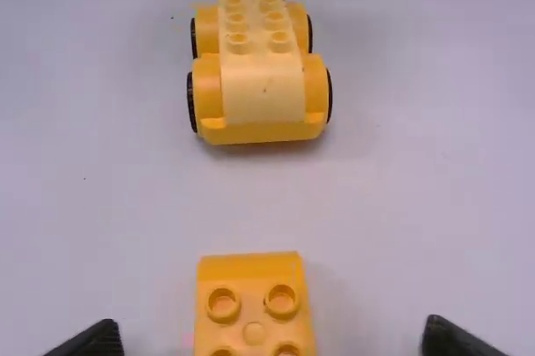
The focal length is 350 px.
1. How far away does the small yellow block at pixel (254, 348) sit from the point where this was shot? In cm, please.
8.6cm
